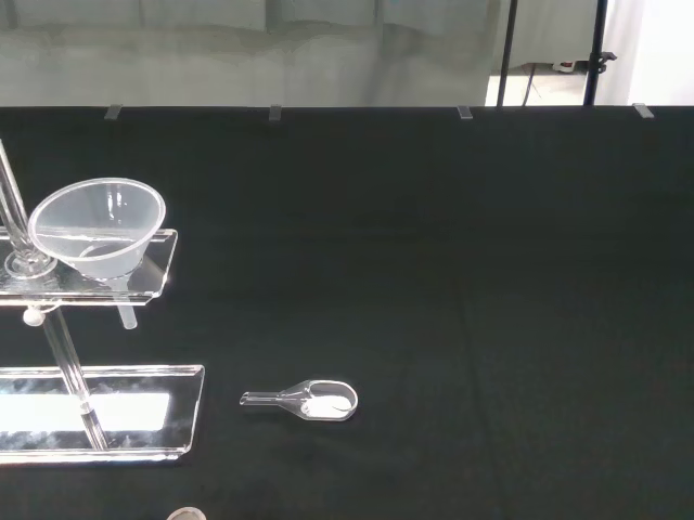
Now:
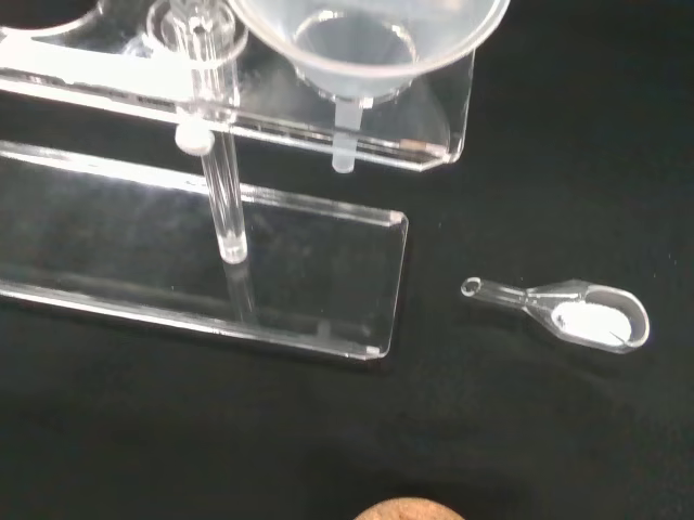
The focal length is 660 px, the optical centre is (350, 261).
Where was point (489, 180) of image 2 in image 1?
[261, 337]
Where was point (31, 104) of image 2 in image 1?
out of view
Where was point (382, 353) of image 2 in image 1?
[186, 450]
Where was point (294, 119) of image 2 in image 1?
[80, 293]
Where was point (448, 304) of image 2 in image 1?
[233, 414]
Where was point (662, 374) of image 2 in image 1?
[372, 429]
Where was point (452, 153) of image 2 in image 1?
[159, 294]
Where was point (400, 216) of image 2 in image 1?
[200, 366]
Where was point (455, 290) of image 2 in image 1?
[238, 403]
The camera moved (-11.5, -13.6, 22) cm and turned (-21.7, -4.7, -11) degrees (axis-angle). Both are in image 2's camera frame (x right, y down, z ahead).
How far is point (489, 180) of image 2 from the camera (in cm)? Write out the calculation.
Match in image 1: (261, 337)
Lens distortion: small
With the camera's turn undone = (261, 337) rotated by (21.7, 4.7, 11) degrees = (325, 70)
Parallax in x = 325 - 489 = -164 px
Pixels from centre = 325 - 350 = -25 px
Depth = (focal length · move right - pixels from centre · move ahead) / parallax = (660 · (-11.5) - (-25) · 22) / (-164) = (-7590 - (-550)) / (-164) = -7040 / (-164) = 42.9 cm
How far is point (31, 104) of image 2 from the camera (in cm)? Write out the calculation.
Match in image 1: out of view, so can't triangulate
Estimated depth ≈ 43.0 cm
